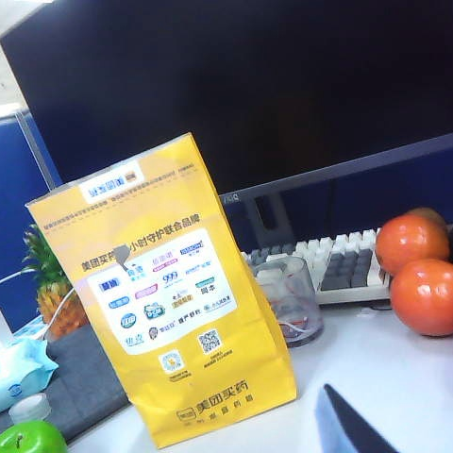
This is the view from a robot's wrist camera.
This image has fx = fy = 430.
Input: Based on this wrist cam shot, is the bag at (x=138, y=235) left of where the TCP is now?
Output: yes
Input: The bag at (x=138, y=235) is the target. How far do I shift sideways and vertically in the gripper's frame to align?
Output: left 0.045 metres, down 0.124 metres
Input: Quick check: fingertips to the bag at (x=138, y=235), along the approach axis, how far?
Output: 0.255 metres
